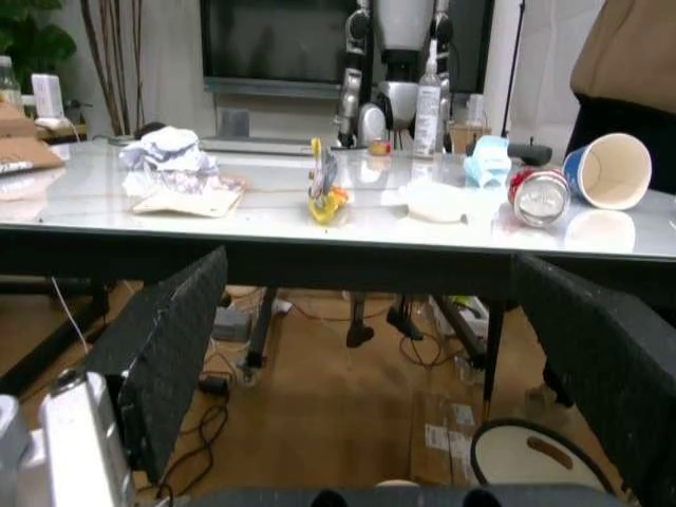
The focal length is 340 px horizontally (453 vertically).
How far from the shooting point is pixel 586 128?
908mm

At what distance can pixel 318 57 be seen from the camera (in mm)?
2448

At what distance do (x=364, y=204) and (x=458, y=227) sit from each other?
12.6cm

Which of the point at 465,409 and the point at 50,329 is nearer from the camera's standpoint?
the point at 465,409

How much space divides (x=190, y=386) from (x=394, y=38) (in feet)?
3.93

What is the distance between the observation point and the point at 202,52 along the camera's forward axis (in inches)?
96.30

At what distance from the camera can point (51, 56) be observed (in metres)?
2.23

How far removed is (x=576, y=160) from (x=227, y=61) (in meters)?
2.42

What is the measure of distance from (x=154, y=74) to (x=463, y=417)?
8.992 feet

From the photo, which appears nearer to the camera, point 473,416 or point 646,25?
point 646,25

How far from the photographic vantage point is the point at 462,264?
347mm

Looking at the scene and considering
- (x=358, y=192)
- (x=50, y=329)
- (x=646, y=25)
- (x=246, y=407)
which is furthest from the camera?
(x=50, y=329)

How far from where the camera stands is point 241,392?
1.43m

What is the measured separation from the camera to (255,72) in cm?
246.8

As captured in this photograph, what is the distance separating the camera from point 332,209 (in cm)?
36.6

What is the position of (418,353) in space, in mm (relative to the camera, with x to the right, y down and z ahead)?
(417, 377, 1741)

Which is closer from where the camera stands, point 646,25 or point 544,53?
point 646,25

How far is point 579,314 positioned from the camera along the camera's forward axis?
0.09 meters

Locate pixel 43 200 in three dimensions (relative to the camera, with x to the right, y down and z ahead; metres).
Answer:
(-0.353, -0.049, 0.405)

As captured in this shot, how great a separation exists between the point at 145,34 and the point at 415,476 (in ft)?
9.38

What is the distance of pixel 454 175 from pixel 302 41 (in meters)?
2.05

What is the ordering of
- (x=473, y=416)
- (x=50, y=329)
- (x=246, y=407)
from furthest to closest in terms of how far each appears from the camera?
1. (x=50, y=329)
2. (x=246, y=407)
3. (x=473, y=416)

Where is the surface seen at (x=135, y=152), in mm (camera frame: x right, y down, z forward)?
(-344, -130, 579)
